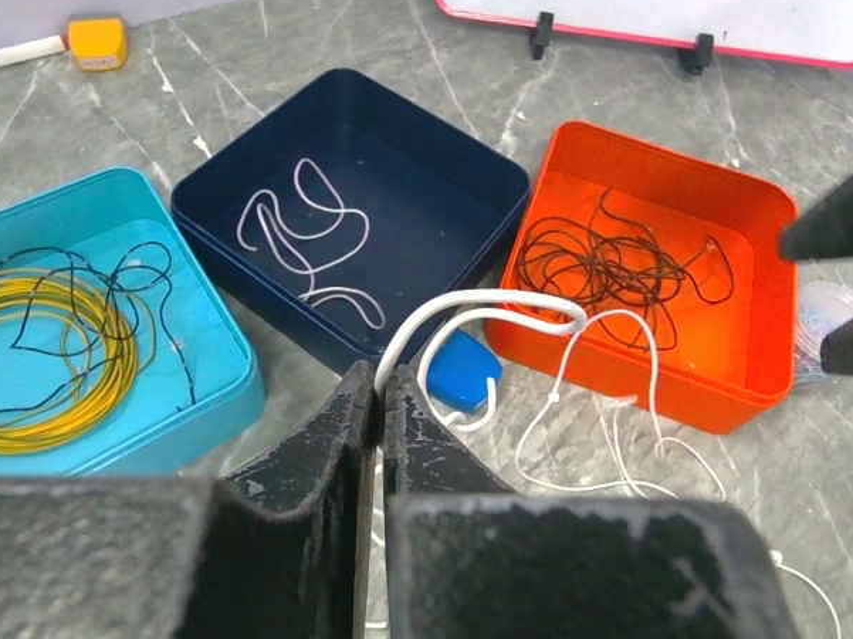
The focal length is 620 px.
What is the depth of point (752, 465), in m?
0.394
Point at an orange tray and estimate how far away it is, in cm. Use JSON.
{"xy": [693, 199], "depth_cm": 48.3}
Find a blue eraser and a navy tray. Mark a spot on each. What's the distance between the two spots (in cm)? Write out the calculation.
Blue eraser: at (463, 365), depth ≈ 38.7 cm
Navy tray: at (435, 185), depth ≈ 48.8 cm
Difference across the image ≈ 13.4 cm
Depth difference = 48.8 − 38.7 = 10.1 cm
Straight-line distance = √(difference across the image² + depth difference²) = √(13.4² + 10.1²) = 16.8 cm
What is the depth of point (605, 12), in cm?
56.6
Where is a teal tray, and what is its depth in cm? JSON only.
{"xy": [100, 213], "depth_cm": 41.9}
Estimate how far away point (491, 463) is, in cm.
37.9
